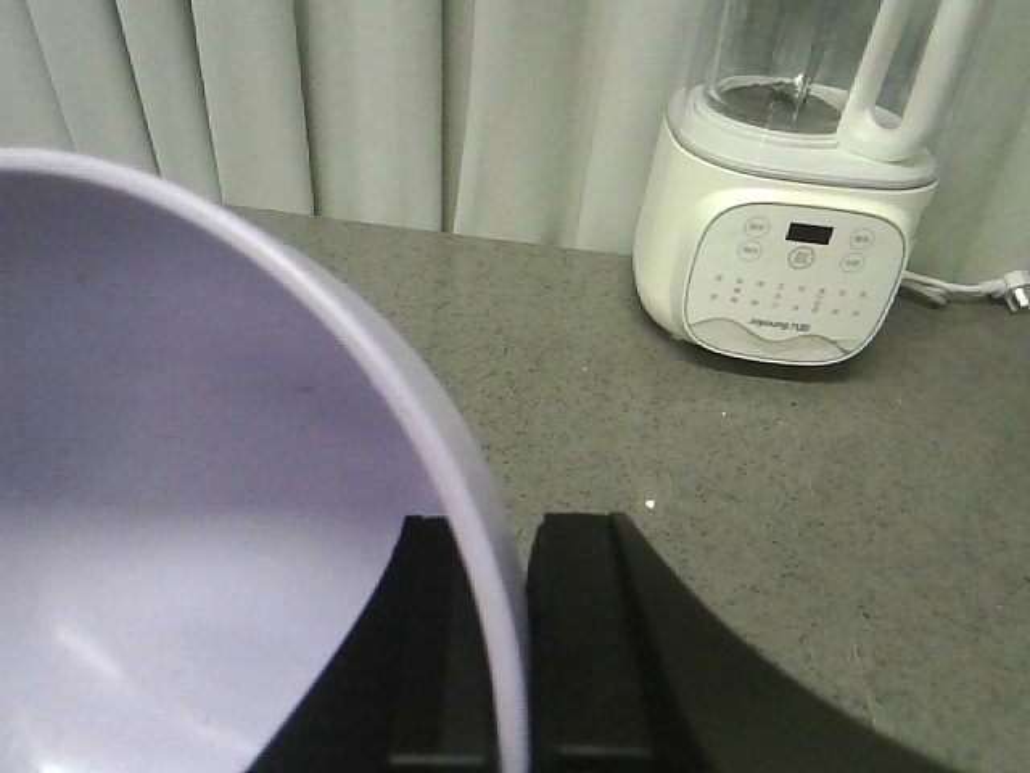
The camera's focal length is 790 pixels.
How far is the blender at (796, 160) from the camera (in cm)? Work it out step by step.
Physical size ~ 20.0 cm
Edge pixels: (663, 122), (929, 198)
Apparent size = sqrt((929 - 663)**2 + (198 - 122)**2) = 277 px
Depth = focal length * physical size / apparent size = 790 * 20.0 / 277 = 57.0 cm
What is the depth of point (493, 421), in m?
0.58
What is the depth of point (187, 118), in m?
0.76
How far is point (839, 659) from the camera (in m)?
0.44
